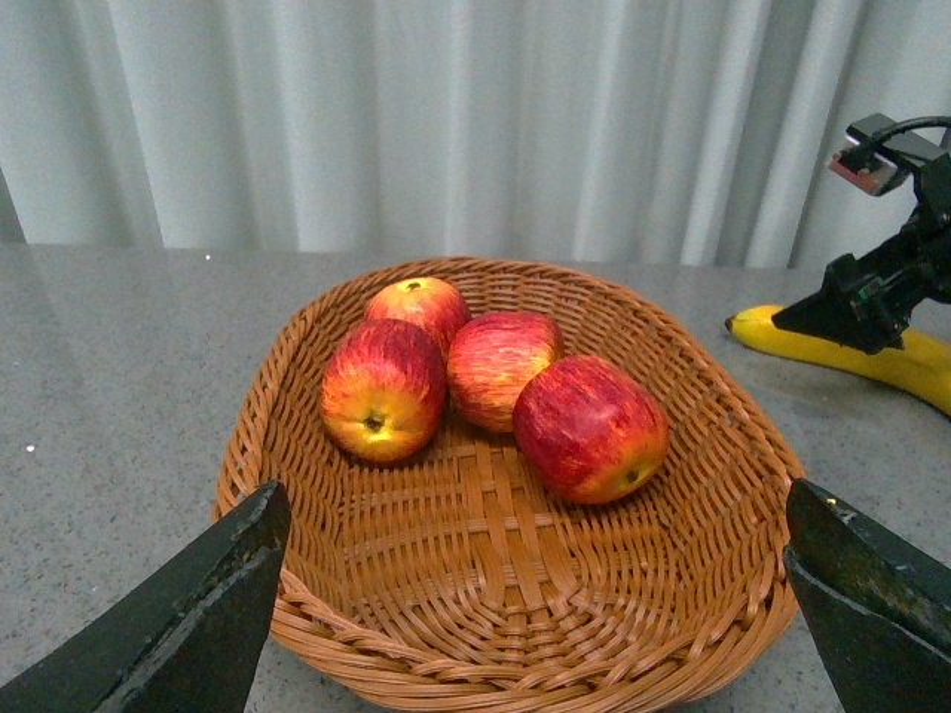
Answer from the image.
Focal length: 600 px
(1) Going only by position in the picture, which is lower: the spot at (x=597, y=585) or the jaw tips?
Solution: The spot at (x=597, y=585).
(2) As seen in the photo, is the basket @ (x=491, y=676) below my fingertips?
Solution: Yes.
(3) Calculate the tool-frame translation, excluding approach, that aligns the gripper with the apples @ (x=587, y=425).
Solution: 4.1 cm to the right, 8.6 cm down.
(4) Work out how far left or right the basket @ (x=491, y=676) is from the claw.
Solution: 0.5 cm to the left.
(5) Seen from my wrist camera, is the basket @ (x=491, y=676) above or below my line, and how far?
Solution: 8.0 cm down.
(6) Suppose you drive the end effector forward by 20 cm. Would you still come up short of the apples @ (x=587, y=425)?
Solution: No.
